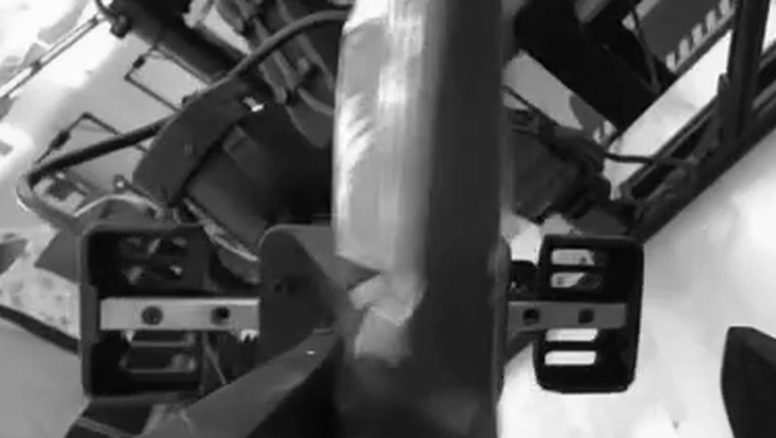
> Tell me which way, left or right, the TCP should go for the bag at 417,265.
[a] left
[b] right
a
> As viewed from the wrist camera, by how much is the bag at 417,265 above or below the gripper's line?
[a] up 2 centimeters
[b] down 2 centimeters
a
